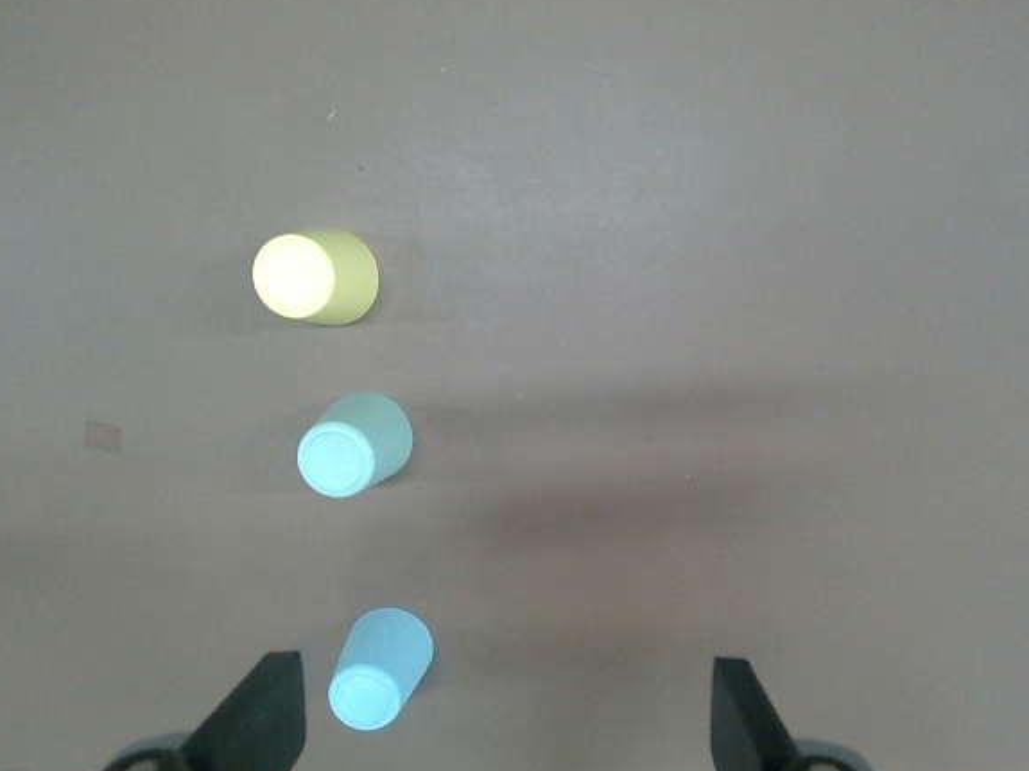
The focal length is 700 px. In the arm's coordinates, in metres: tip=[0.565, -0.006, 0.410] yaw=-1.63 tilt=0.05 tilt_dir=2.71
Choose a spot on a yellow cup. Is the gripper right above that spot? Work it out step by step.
Yellow cup: pixel (314, 275)
Where the gripper would land: (551, 411)
Gap right in the picture ≈ -0.159 m
Gap up in the picture ≈ 0.108 m
Picture right, in the arm's axes = (cos(yaw), sin(yaw)) = (cos(-1.63), sin(-1.63)) = (-0.059, -0.998)
Picture up, in the arm's axes = (-sin(yaw), cos(yaw)) = (0.998, -0.059)
Move = gap right × picture right + gap up × picture up = -0.159 × (-0.059, -0.998) + 0.108 × (0.998, -0.059) = (0.117, 0.152) m
Target = tip + move = (0.565, -0.006) + (0.117, 0.152) = (0.682, 0.146) m
Length of the move = √(0.117² + 0.152²) = 0.192 m
Lined up (within 0.02 m)? 0.192 ≥ 0.02, so no
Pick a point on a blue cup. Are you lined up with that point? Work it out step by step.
Blue cup: pixel (386, 655)
Where the gripper would land: (551, 411)
Gap right in the picture ≈ -0.122 m
Gap up in the picture ≈ -0.169 m
Picture right, in the arm's axes = (cos(yaw), sin(yaw)) = (cos(-1.63), sin(-1.63)) = (-0.059, -0.998)
Picture up, in the arm's axes = (-sin(yaw), cos(yaw)) = (0.998, -0.059)
Move = gap right × picture right + gap up × picture up = -0.122 × (-0.059, -0.998) + (-0.169) × (0.998, -0.059) = (-0.161, 0.132) m
Target = tip + move = (0.565, -0.006) + (-0.161, 0.132) = (0.404, 0.126) m
Length of the move = √((-0.161)² + 0.132²) = 0.208 m
Lined up (within 0.02 m)? 0.208 ≥ 0.02, so no
